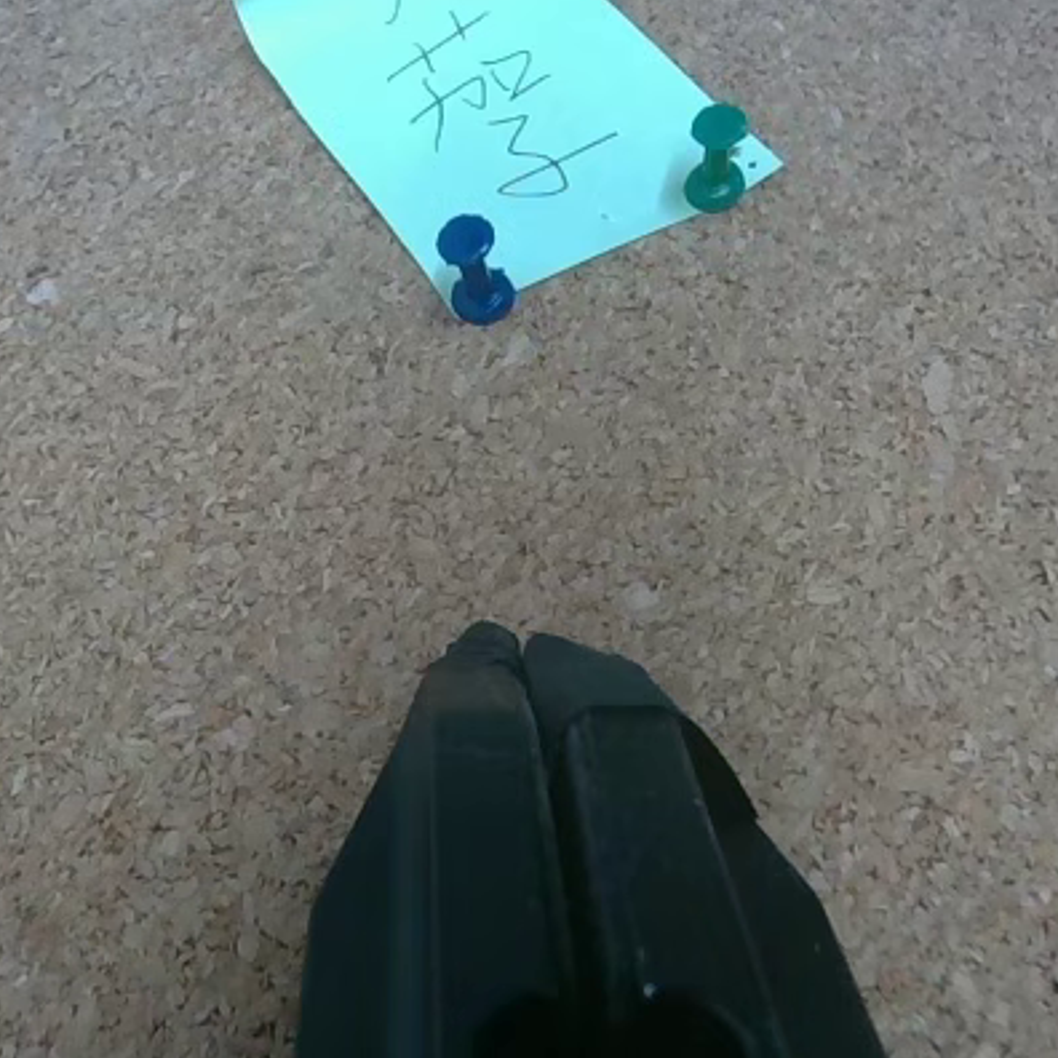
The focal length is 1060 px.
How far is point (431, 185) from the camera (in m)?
0.141
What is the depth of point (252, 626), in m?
0.110
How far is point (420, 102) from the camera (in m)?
0.149
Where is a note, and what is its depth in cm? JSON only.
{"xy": [487, 86], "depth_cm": 15.1}
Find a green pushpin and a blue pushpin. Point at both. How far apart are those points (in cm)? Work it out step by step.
Green pushpin: pixel (720, 166), depth ≈ 13.5 cm
Blue pushpin: pixel (482, 273), depth ≈ 12.4 cm
Offset in the image plane ≈ 3.6 cm
Depth offset = 13.5 - 12.4 = 1.1 cm
Distance = √(offset in the image plane² + depth offset²) = √(3.6² + 1.1²) = 3.8 cm
